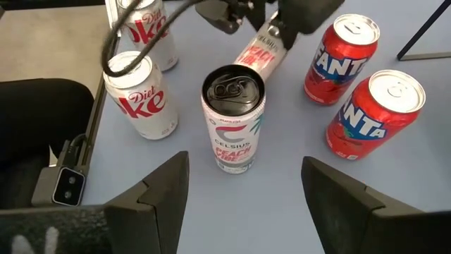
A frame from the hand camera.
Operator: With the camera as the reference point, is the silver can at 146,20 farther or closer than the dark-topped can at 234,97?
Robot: farther
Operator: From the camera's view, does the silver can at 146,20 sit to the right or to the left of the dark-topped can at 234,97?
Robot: left
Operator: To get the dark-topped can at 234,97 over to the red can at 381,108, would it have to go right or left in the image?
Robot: right
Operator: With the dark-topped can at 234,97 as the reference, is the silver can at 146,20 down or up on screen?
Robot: up
